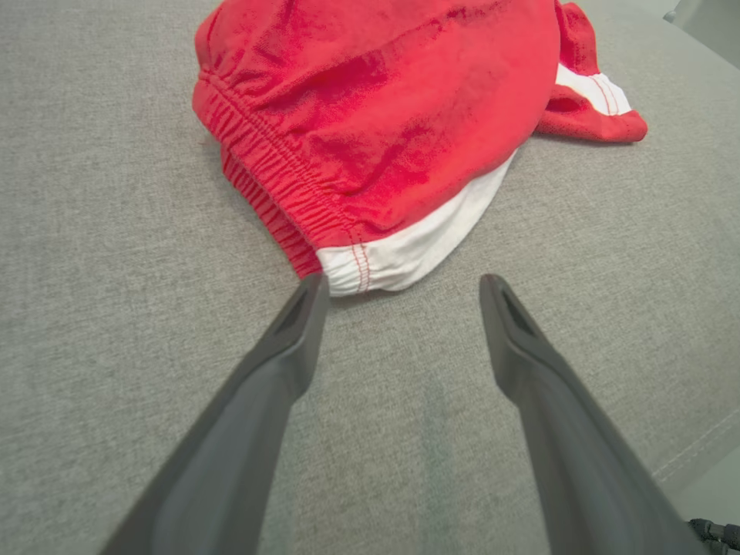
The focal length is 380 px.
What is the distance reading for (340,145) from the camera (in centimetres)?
14.1

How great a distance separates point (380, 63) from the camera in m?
0.154

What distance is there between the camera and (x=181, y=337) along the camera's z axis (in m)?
0.133

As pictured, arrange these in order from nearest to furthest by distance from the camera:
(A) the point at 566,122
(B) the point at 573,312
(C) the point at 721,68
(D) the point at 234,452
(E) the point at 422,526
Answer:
1. (D) the point at 234,452
2. (E) the point at 422,526
3. (B) the point at 573,312
4. (A) the point at 566,122
5. (C) the point at 721,68

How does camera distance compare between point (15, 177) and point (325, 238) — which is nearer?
point (325, 238)

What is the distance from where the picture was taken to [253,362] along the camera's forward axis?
0.081m

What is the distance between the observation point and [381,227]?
0.451 feet

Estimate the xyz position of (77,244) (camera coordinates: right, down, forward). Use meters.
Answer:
(-0.108, -0.012, 0.142)

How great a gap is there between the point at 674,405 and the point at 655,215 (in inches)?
4.42

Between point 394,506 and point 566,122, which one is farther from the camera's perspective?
point 566,122

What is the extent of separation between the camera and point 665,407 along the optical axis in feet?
0.507

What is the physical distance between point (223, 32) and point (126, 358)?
118 mm

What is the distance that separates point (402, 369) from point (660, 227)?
0.589ft

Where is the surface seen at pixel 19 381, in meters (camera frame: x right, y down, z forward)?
(-0.109, 0.033, 0.119)

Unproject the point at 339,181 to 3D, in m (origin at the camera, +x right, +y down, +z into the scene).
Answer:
(-0.012, -0.037, 0.143)

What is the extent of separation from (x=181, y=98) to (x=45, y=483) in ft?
0.554

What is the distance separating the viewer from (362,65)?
0.489ft

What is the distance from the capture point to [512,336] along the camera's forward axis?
0.085m

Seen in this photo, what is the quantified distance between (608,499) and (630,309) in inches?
5.89

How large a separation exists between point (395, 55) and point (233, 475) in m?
0.163

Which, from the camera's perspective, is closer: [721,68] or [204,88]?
[204,88]

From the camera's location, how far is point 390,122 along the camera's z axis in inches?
5.79

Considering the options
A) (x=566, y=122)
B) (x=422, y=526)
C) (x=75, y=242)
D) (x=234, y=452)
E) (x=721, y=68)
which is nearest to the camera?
(x=234, y=452)
